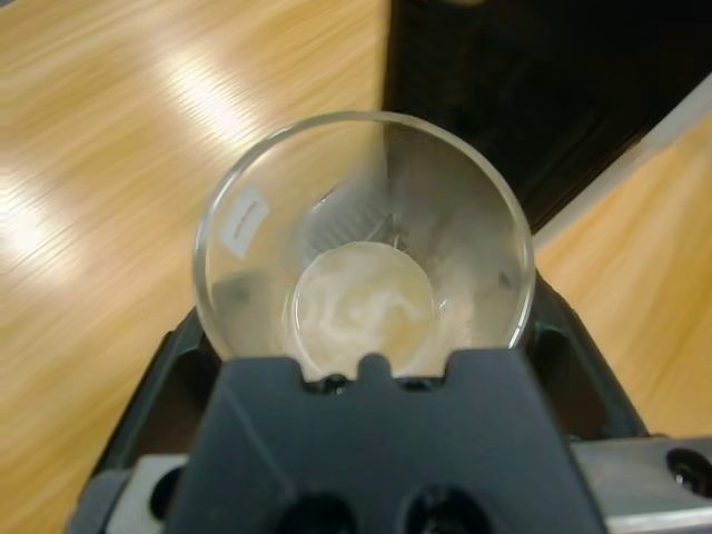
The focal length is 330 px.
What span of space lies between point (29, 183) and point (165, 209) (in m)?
0.084

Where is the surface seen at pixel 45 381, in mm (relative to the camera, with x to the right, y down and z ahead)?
(-151, 44, 153)

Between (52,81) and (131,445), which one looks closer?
(131,445)

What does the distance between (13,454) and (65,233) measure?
0.112 metres

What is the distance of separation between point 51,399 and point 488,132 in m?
0.219

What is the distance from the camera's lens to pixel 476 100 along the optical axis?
10.7 centimetres

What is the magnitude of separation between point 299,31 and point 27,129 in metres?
0.195

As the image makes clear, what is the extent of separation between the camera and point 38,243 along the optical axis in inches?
6.94

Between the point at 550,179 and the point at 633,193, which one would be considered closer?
the point at 550,179

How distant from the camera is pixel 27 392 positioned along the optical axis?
15.1cm

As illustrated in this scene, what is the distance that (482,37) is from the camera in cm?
9.0

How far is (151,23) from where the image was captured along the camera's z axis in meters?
0.240

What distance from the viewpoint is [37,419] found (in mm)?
147

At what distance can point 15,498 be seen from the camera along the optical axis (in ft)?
0.444

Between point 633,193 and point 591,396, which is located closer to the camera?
point 591,396

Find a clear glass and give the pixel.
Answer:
[362,245]

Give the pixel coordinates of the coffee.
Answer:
(362,306)

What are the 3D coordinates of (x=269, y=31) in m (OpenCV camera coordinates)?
(-0.070, -0.193, 0.247)

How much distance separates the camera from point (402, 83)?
124 mm
